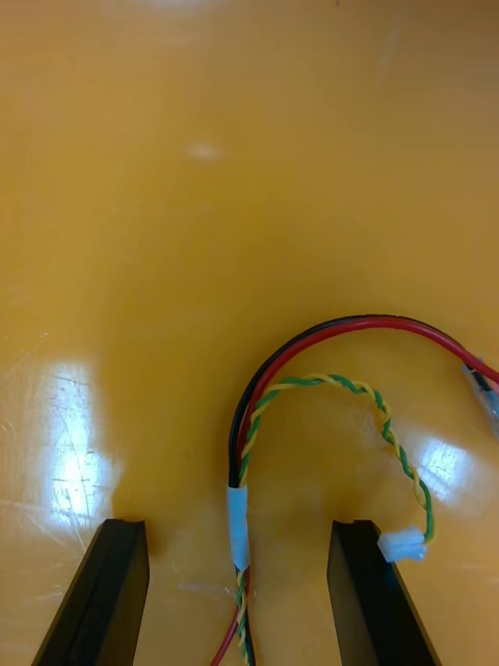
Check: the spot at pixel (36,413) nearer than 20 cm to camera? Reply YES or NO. YES
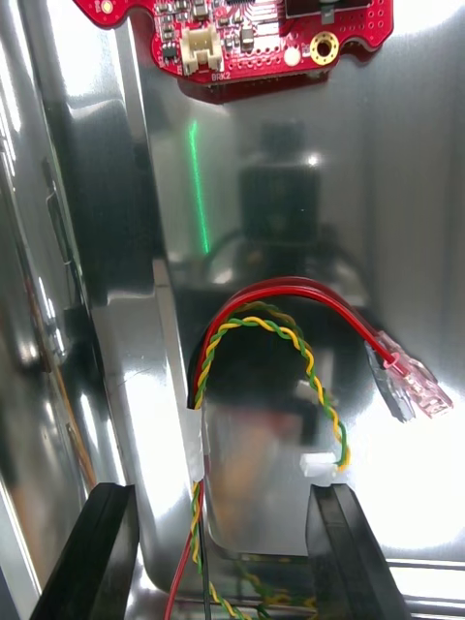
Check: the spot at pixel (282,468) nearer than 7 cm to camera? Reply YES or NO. NO
